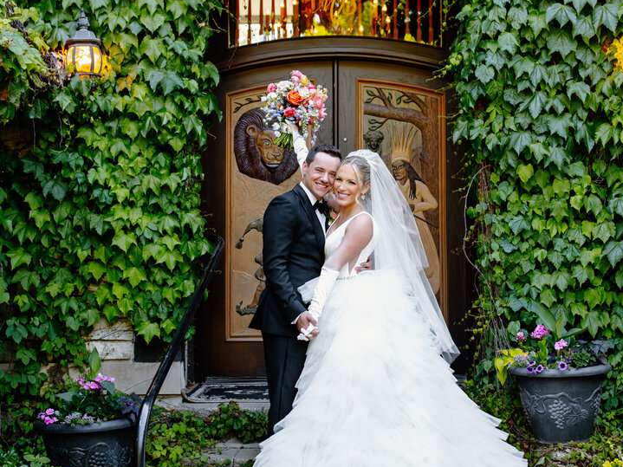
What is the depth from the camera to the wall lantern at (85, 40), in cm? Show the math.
Edge pixels: (82, 9), (82, 76)
Real size across the view ≈ 38.6 cm
Size in pixels = 76 - 9 = 67 px
Focal length ≈ 770 px
Distance from the camera = focal length · real size / size in pixels = 770 · 38.6 / 67 = 443.6 cm
